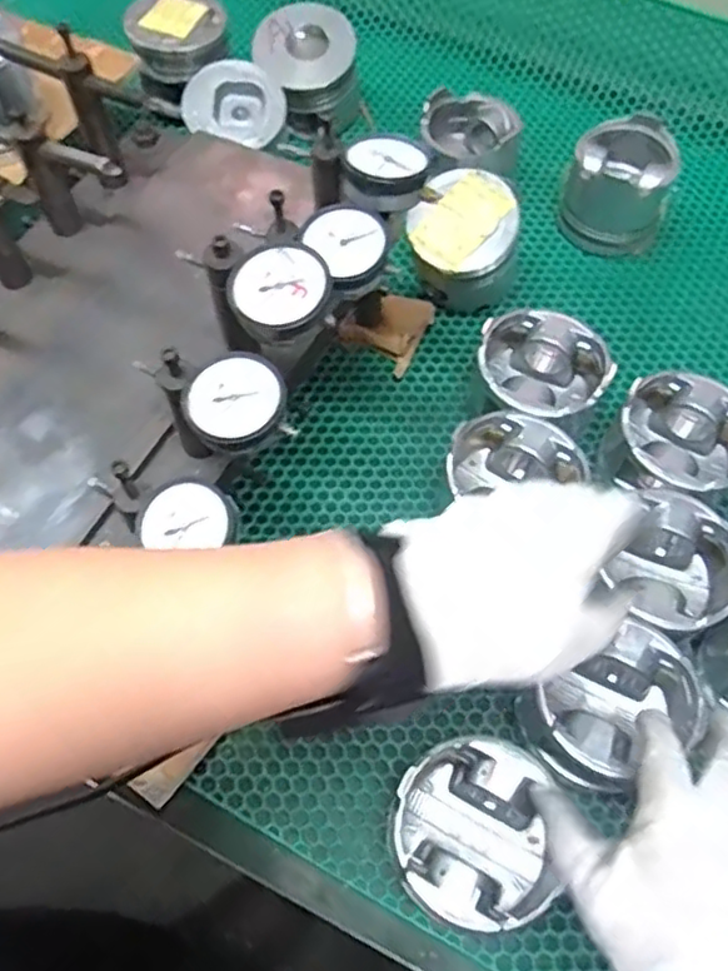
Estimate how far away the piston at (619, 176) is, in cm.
71.8
